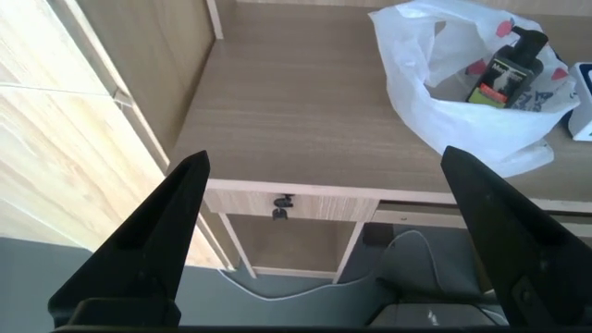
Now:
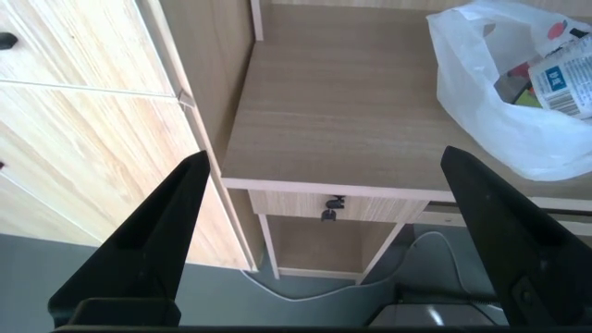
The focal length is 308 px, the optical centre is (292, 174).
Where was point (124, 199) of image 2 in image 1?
[86, 198]
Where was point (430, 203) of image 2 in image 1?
[381, 201]
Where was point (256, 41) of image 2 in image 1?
[216, 39]
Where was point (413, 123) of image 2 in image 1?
[364, 121]
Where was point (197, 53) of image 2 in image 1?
[134, 51]
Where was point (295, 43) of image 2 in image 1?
[255, 42]
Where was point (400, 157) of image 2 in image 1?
[347, 155]
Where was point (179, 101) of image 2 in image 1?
[115, 99]
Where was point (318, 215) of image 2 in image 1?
[270, 214]
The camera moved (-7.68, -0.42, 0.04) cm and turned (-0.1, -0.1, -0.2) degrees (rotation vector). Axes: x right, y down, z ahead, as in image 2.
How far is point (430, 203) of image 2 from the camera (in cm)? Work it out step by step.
In image 1: (381, 201)
Lens distortion: small
Without the rotation = (381, 201) rotated by (0.1, 0.1, 0.2) degrees = (381, 201)
Disparity in x = 381 - 430 = -49 px
Pixels from centre = 381 - 292 = 89 px
Depth = (focal length · move right - pixels from centre · move ahead) / disparity = (308 · (-7.68) - 89 · 0.04) / (-49) = (-2365.44 - 3.56) / (-49) = -2369 / (-49) = 48.3 cm
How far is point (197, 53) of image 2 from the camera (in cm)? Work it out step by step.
In image 1: (134, 51)
Lens distortion: small
Without the rotation = (134, 51) rotated by (0.1, 0.1, 0.2) degrees = (135, 50)
Disparity in x = 135 - 197 = -62 px
Pixels from centre = 135 - 292 = -157 px
Depth = (focal length · move right - pixels from centre · move ahead) / disparity = (308 · (-7.68) - (-157) · 0.04) / (-62) = (-2365.44 - (-6.28)) / (-62) = -2359.16 / (-62) = 38.1 cm
